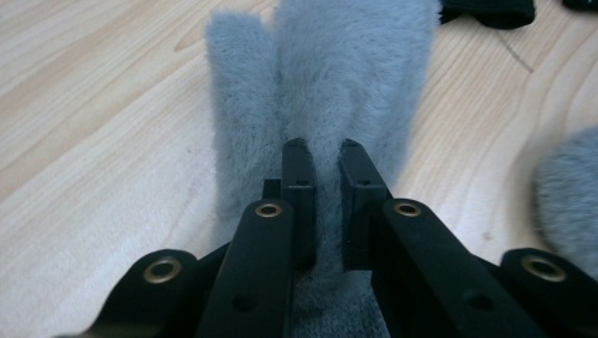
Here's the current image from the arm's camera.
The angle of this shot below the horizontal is 71°.
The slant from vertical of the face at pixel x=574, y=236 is 15°.
